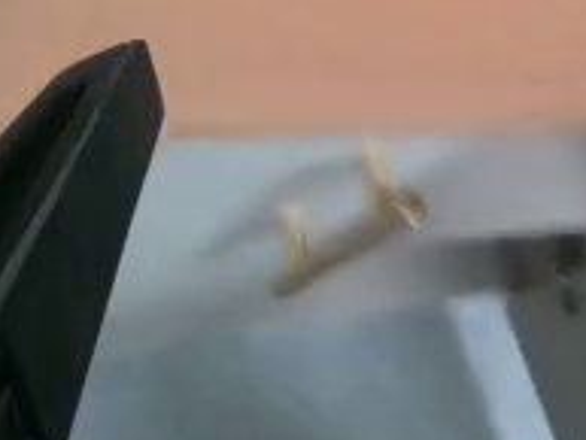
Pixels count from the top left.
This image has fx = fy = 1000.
1. Depth estimate for the point at x=487, y=420, please.
A: 111.4 cm
B: 70.1 cm
A
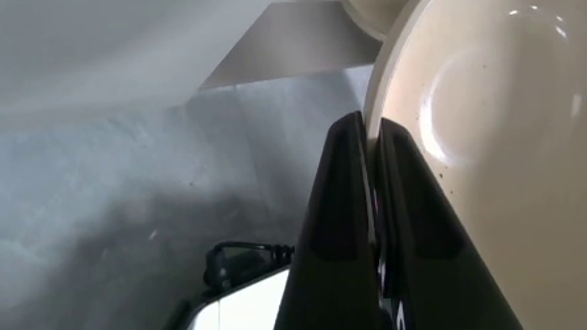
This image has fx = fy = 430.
2. Depth estimate for the point at x=262, y=78, please.
A: 66.1 cm
B: 36.0 cm
A
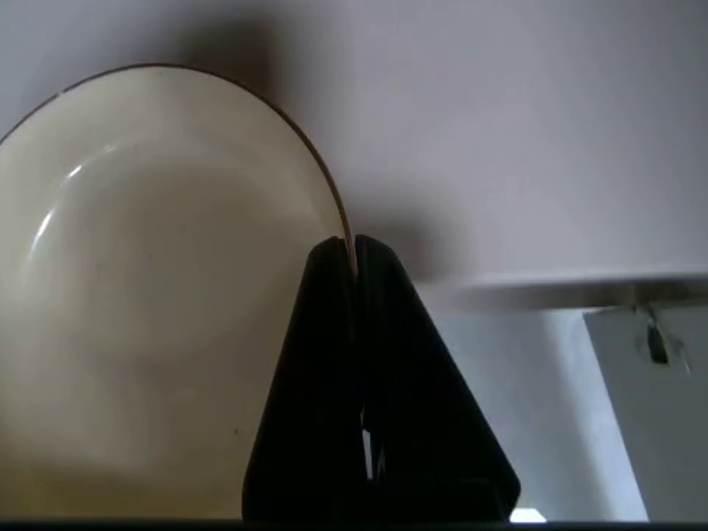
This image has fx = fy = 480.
3. Depth estimate for the point at x=562, y=198, please.
A: 17.2 cm
B: 177.8 cm
C: 37.5 cm
D: 81.7 cm
A
